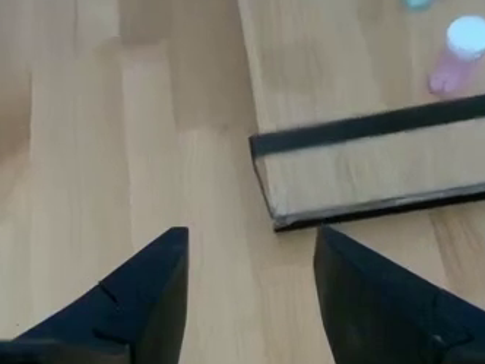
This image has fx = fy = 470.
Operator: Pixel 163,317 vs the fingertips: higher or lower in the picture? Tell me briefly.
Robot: Pixel 163,317 is lower in the picture.
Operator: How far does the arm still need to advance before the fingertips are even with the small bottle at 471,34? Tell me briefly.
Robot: 20.6cm more.
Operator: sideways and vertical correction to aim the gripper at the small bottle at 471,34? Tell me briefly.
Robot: Go 15.0cm right and 3.7cm up.
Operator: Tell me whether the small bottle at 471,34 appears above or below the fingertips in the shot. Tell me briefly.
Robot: The small bottle at 471,34 appears above the fingertips in the shot.
